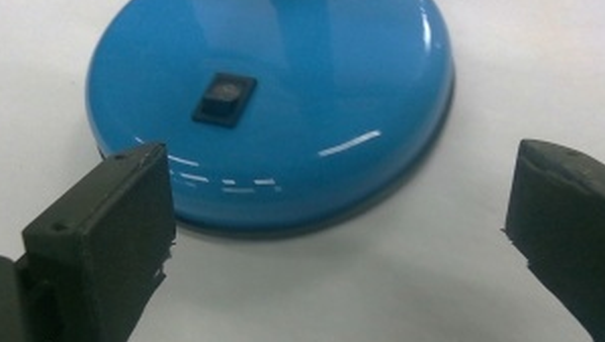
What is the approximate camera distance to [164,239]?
0.300ft

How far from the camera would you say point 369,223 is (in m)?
0.145

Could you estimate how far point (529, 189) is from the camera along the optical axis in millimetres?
88

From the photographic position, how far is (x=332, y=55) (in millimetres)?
154

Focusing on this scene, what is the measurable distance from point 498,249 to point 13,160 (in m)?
0.182

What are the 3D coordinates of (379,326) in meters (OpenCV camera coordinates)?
(0.022, 0.045, 0.127)

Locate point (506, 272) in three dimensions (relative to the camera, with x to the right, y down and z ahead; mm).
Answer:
(62, 31, 132)

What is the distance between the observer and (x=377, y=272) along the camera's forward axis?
136 mm

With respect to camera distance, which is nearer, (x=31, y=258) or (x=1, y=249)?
(x=31, y=258)

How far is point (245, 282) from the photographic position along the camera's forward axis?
138 mm

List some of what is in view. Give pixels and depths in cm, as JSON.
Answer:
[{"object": "black rocker switch", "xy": [225, 98], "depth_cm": 14.6}]

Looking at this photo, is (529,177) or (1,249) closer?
(529,177)

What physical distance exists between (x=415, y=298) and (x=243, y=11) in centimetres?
12.2

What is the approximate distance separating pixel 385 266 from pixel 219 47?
3.81 inches

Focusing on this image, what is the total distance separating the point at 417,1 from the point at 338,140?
0.070 m

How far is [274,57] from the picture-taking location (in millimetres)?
156

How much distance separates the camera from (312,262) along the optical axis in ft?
0.458

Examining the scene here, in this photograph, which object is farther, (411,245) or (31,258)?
(411,245)
